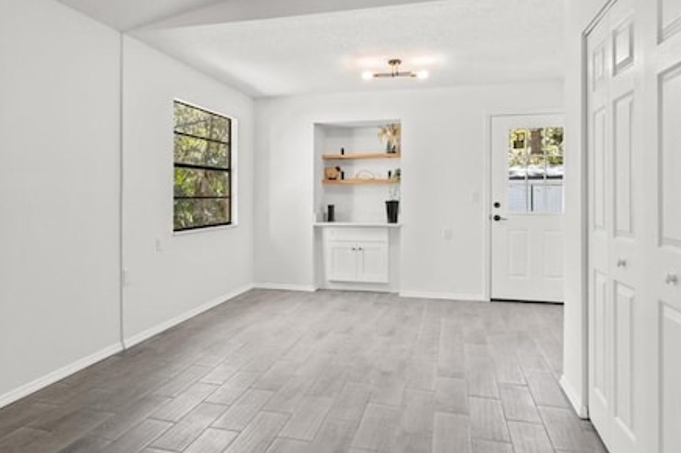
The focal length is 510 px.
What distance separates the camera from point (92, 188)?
3.60 metres

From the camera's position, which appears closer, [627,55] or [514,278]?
[627,55]

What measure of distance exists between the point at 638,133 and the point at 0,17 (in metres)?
3.29

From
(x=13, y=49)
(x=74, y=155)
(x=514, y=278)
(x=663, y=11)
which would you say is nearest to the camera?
(x=663, y=11)

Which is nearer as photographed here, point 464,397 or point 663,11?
point 663,11

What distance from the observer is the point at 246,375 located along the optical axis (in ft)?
11.2

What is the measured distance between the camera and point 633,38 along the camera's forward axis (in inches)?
81.5

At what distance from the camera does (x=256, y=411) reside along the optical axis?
2.85 m

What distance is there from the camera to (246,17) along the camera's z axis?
356 cm

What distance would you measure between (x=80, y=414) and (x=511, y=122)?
4.94 m

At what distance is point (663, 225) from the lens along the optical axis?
71.3 inches

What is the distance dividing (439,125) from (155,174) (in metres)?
3.23

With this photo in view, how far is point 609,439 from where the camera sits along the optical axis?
2408mm

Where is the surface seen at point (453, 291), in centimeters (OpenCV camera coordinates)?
(128, 73, 595)

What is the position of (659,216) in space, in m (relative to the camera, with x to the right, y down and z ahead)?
(1.10, -0.04, 1.83)

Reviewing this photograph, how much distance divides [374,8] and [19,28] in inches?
86.6

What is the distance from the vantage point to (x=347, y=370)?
11.6 ft

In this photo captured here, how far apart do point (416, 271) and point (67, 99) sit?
409 cm

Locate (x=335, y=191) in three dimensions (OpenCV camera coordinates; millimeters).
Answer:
(-80, -472, 6727)

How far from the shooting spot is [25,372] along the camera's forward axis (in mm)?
3055

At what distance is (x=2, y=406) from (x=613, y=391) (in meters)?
3.18

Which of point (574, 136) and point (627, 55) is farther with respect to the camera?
point (574, 136)

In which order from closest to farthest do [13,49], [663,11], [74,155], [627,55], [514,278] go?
[663,11], [627,55], [13,49], [74,155], [514,278]
